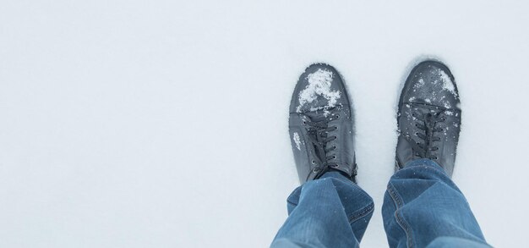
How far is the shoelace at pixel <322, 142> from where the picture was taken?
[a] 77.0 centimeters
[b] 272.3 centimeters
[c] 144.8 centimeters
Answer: [a]
